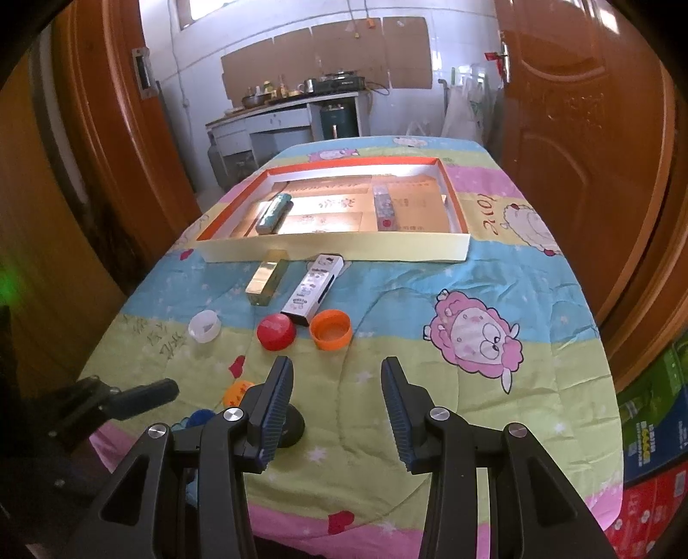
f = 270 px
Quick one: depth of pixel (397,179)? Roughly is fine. Approx. 38 centimetres.
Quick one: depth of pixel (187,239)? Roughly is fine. Approx. 35 centimetres.
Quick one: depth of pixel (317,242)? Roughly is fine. Approx. 25 centimetres.
